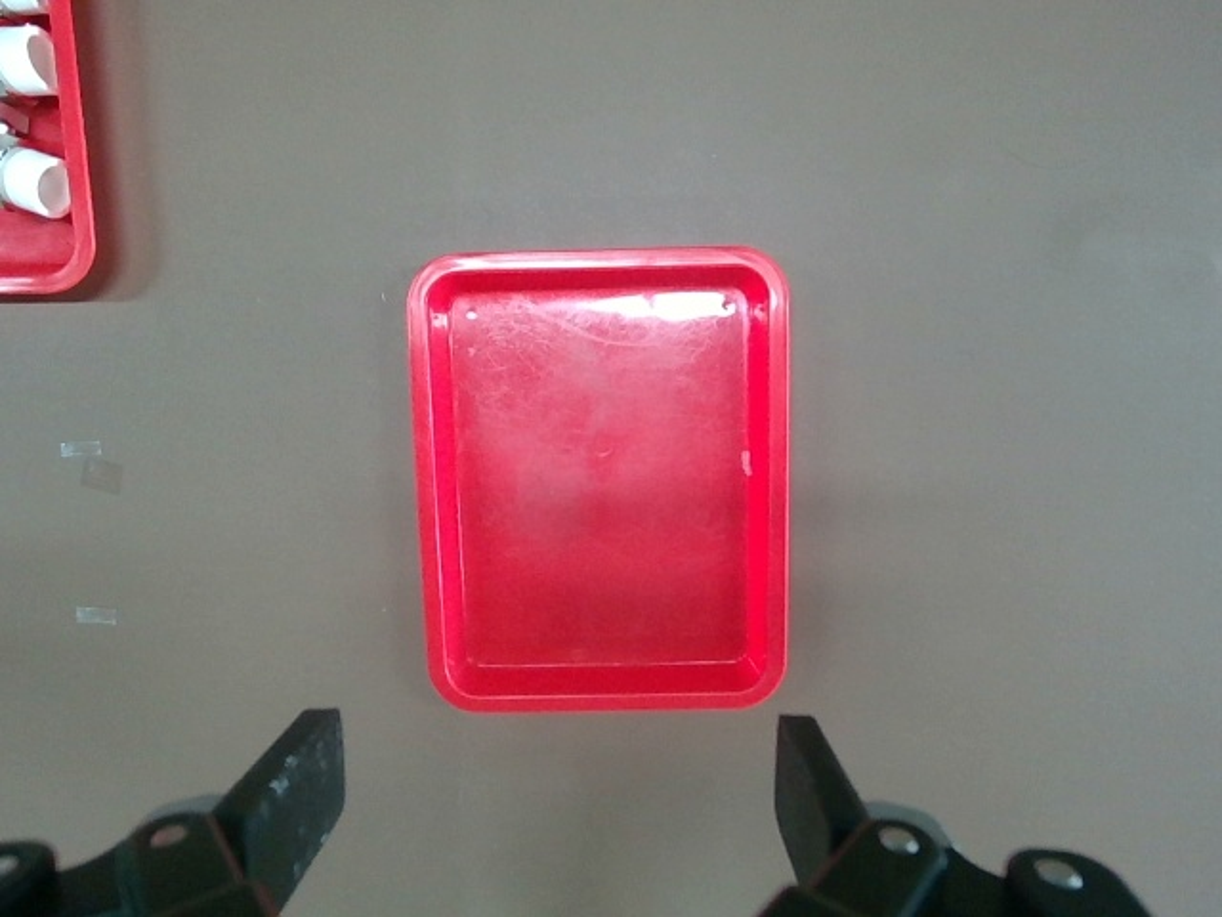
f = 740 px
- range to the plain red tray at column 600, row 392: 549 millimeters
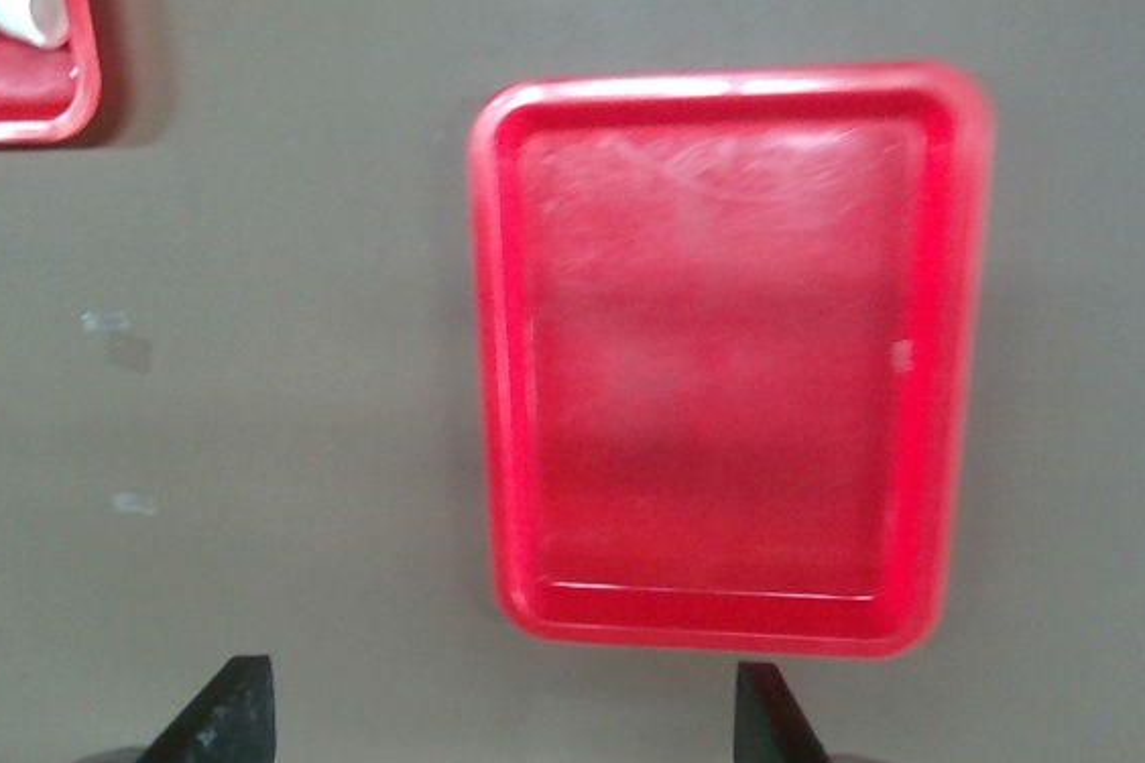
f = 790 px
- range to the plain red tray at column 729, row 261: 451 millimeters
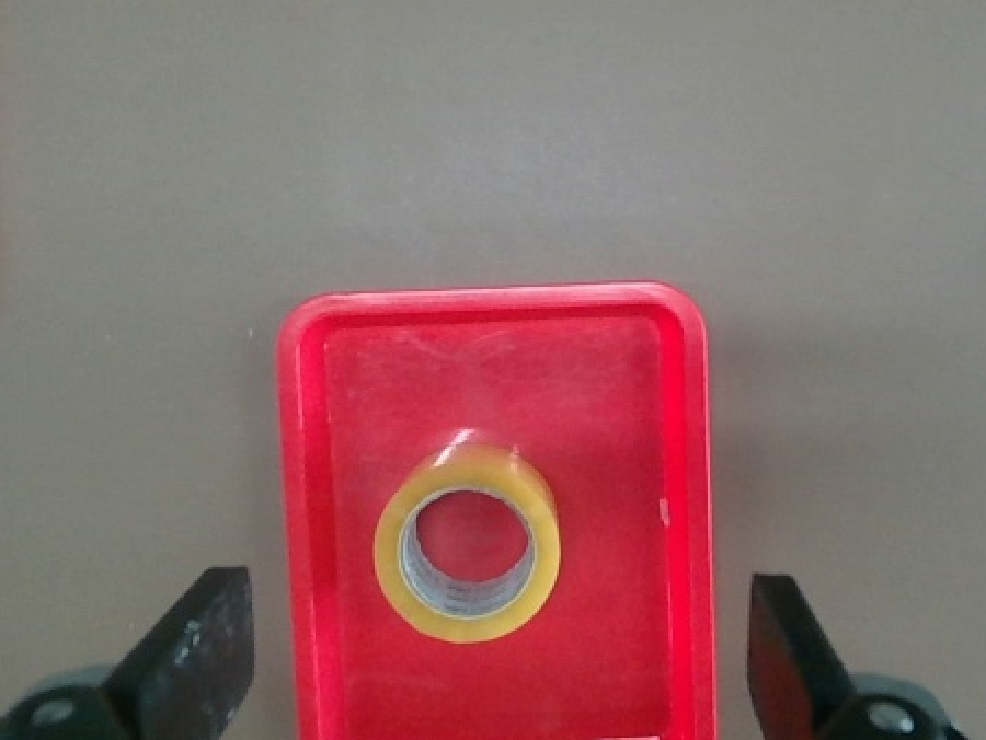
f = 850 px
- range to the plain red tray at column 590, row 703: 566 millimeters
